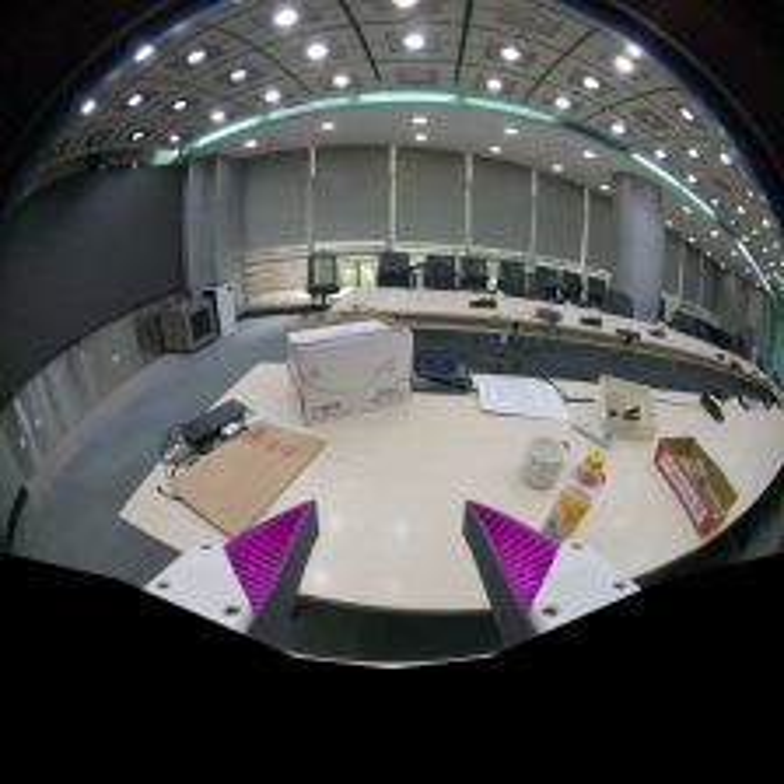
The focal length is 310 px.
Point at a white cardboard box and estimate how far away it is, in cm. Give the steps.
Position in the image: (348, 365)
Edges: (293, 379), (411, 361)
Apparent span = sqrt((411 - 293)^2 + (379 - 361)^2) = 119 px
True span ≈ 32.0 cm
Distance = focal length * true span / apparent span = 310 * 32.0 / 119 = 83.4 cm
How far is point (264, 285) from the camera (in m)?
5.003
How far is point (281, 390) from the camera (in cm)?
97.5
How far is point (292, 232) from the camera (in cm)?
462.4
